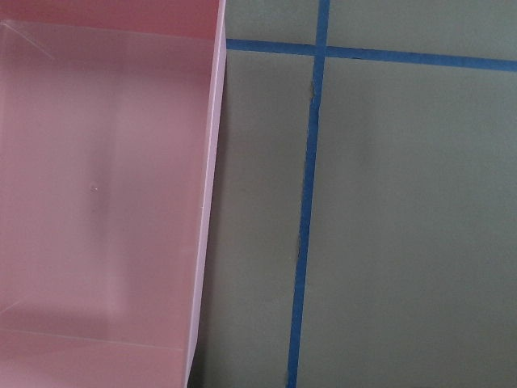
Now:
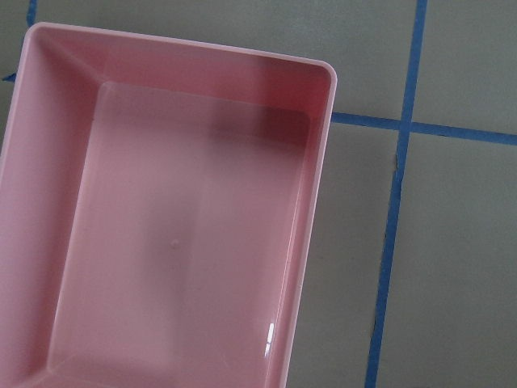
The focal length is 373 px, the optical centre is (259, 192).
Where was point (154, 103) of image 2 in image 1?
[57, 41]
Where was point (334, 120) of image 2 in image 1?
[246, 49]
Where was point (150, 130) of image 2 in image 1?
[56, 70]
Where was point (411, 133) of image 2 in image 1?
[326, 58]
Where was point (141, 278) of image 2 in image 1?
[62, 224]
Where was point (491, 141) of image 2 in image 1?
[405, 61]
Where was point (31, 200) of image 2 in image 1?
out of view
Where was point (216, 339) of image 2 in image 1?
[144, 279]
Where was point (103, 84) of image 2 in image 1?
[1, 23]
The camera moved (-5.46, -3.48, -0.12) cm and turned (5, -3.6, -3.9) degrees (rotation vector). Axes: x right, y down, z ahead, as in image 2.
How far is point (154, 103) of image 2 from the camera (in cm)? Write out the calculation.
Same point in image 1: (57, 41)
Lens distortion: small
Corrected for the turn = (57, 41) rotated by (-5, 3.6, 3.9) degrees = (101, 70)
Shift in x = 101 - 154 = -53 px
Pixels from centre = 101 - 259 = -158 px
Depth = (focal length * move right - pixels from centre * move ahead) / shift = (373 * (-5.46) - (-158) * (-0.12)) / (-53) = (-2036.58 - 18.96) / (-53) = -2055.54 / (-53) = 38.8 cm
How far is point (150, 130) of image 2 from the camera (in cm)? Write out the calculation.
Same point in image 1: (56, 70)
Lens distortion: small
Corrected for the turn = (56, 70) rotated by (-5, 3.6, 3.9) degrees = (97, 96)
Shift in x = 97 - 150 = -53 px
Pixels from centre = 97 - 259 = -162 px
Depth = (focal length * move right - pixels from centre * move ahead) / shift = (373 * (-5.46) - (-162) * (-0.12)) / (-53) = (-2036.58 - 19.44) / (-53) = -2056.02 / (-53) = 38.8 cm
